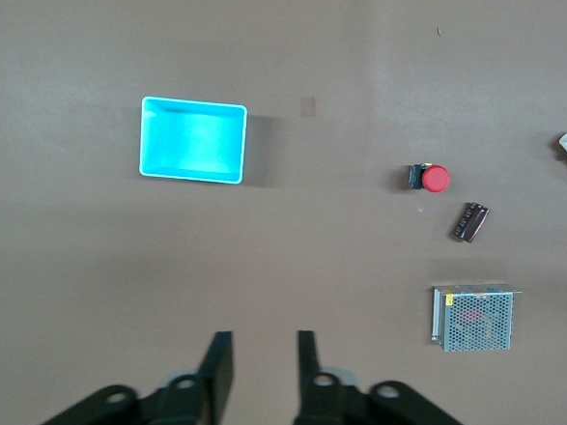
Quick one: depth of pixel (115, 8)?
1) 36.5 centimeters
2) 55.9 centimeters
2)
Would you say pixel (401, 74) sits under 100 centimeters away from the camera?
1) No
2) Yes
2)
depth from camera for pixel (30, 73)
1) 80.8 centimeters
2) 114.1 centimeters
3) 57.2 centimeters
3)
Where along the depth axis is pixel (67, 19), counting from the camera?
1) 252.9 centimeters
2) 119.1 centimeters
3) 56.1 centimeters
3)
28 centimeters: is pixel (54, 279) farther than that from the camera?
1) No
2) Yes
2)
